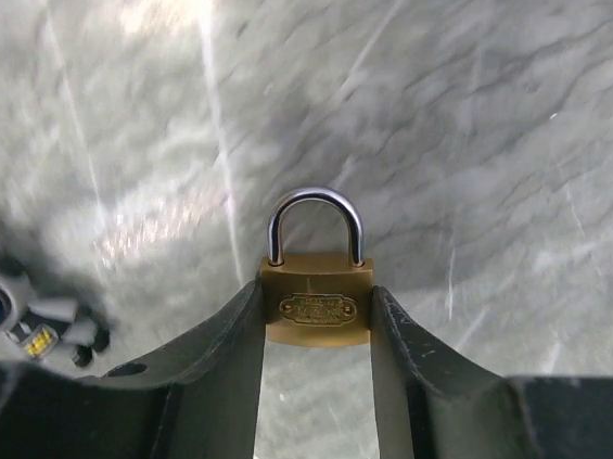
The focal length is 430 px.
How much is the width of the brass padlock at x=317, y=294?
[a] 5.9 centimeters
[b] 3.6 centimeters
b
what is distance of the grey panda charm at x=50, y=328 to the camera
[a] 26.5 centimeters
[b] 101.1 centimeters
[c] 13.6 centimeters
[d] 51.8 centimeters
c
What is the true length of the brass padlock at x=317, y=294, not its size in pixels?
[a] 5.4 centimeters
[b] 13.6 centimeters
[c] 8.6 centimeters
a
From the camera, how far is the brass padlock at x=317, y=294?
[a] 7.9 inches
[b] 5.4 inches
b
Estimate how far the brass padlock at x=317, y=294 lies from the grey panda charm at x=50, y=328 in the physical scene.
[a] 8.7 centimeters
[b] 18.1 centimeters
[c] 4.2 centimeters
a
